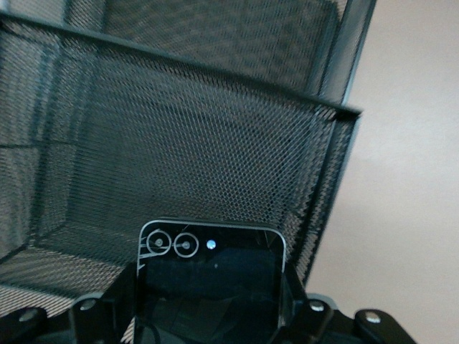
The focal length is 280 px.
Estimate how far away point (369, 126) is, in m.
0.33
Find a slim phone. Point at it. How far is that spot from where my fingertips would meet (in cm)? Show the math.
Where the fingertips would meet: pixel (213, 274), depth: about 16.4 cm
Slim phone: pixel (209, 277), depth: about 13.7 cm
Forward = object depth - fingertip depth = 13.7 - 16.4 = -2.7 cm
Right of the fingertips: about 0.0 cm
Down from the fingertips: about -0.8 cm
Total distance = sqrt(forward^2 + right^2 + down^2) = sqrt((-2.7)^2 + 0.0^2 + (-0.8)^2) = 2.8 cm
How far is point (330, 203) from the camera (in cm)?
19.5
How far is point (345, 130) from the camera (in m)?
0.19
